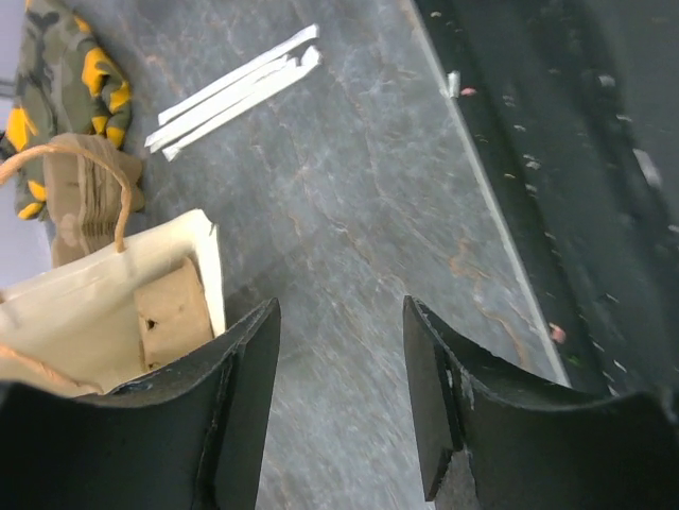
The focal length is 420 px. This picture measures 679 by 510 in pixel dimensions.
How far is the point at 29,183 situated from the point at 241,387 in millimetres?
702

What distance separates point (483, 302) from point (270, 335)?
0.200 m

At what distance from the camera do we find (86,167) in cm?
44.8

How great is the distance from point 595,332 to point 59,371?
0.359 metres

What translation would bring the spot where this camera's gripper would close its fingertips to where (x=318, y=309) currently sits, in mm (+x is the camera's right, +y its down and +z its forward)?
(-23, 29, 225)

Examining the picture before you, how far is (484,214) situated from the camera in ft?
0.933

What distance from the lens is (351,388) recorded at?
1.182 ft

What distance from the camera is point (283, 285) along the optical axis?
15.61 inches

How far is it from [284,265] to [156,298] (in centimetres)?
12.0

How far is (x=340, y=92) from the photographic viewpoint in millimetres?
344

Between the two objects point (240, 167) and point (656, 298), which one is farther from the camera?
point (240, 167)

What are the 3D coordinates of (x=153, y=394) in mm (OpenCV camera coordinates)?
(-32, 23, 69)

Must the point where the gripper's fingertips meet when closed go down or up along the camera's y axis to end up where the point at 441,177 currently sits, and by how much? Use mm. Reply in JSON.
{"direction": "up", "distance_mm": 75}

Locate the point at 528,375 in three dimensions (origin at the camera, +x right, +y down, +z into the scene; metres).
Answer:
(0.037, 0.024, 0.083)

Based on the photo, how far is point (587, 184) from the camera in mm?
246

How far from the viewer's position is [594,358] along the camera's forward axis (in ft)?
0.827

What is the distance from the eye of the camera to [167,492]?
6.2 cm

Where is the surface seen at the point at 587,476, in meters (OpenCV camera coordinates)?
(0.025, 0.023, 0.043)

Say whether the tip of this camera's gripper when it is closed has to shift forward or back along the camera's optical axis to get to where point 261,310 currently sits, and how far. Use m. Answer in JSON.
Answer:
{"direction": "back", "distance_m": 0.018}

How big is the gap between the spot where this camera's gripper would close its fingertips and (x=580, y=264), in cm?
17.8

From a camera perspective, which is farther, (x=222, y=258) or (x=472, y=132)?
(x=222, y=258)

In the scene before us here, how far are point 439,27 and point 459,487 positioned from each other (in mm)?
301

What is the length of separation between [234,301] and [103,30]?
0.424m

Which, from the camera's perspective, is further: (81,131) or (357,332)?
(81,131)

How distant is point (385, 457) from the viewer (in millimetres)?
345

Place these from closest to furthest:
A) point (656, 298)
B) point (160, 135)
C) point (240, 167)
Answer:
point (656, 298), point (240, 167), point (160, 135)

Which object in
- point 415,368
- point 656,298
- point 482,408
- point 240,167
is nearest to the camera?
point 482,408
